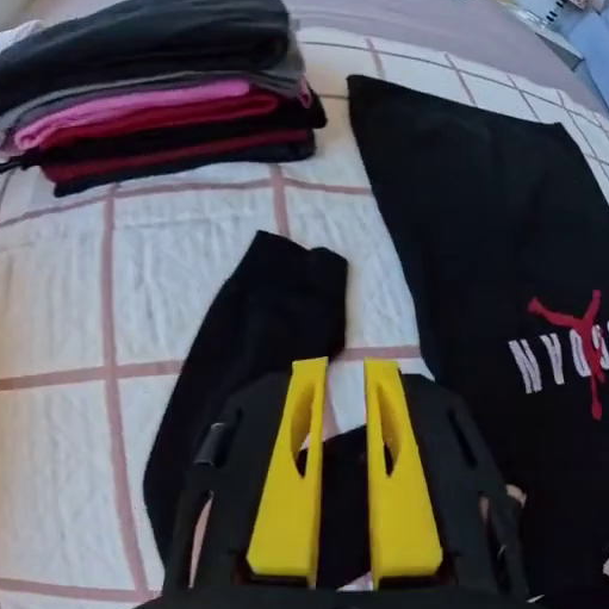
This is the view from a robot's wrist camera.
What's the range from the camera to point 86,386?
roughly 23.6 centimetres

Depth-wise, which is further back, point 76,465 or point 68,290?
point 68,290

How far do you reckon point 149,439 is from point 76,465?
roughly 6.9 centimetres

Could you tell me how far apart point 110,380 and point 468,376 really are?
roughly 30.7 centimetres

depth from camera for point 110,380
roughly 24.0 centimetres

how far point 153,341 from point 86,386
roughly 6.9 centimetres

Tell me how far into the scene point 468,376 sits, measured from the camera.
roughly 27.0 centimetres

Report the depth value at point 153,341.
roughly 25.7 centimetres

